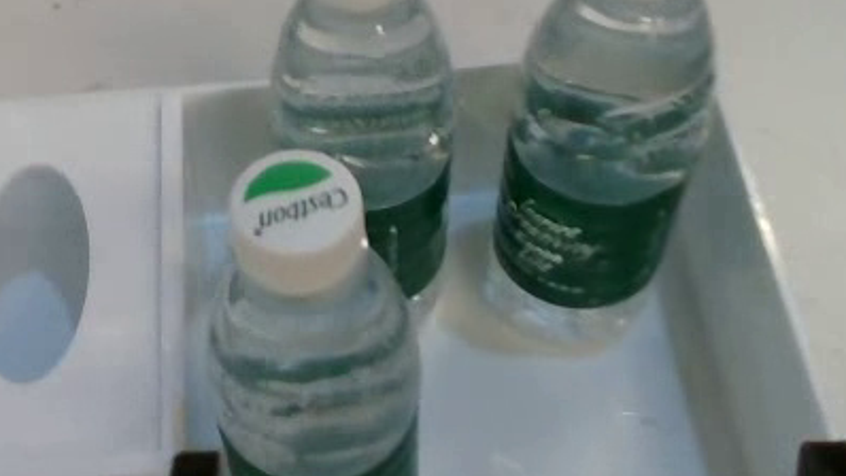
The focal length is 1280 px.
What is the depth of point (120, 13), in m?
0.611
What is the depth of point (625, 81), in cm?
37.1
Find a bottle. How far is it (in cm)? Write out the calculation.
Position in the image: (362, 81)
Edge pixels: (275, 93), (451, 93)
Apparent span = 451 - 275 = 176 px
Real span ~ 5.4 cm
Depth = focal length * real span / apparent span = 1280 * 5.4 / 176 = 39.3 cm
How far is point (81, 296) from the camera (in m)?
0.430
